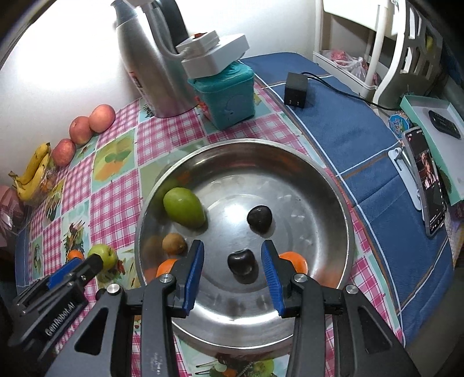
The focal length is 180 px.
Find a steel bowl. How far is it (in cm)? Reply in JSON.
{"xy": [333, 185], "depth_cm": 16.7}
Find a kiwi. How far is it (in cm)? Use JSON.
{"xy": [173, 244], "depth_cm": 18.9}
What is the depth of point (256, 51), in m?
0.36
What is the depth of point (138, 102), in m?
0.36
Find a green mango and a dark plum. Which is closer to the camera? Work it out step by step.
Green mango: pixel (184, 207), depth ~ 18.7 cm
Dark plum: pixel (241, 262), depth ~ 16.4 cm
Comparison: 16.4 < 18.7
Answer: dark plum
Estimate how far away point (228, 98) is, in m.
0.21
